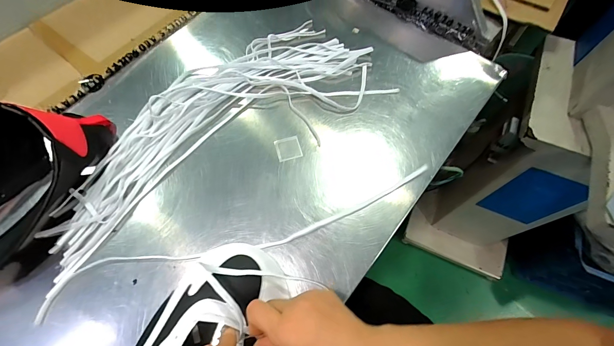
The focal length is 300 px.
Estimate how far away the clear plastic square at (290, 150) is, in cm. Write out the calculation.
Edges: (276, 152), (300, 146)
Physical span: about 3.6 cm
Apparent span = sqrt((300 - 276)^2 + (152 - 146)^2) = 25 px
Depth = focal length * physical span / apparent span = 300 * 3.6 / 25 = 43.2 cm
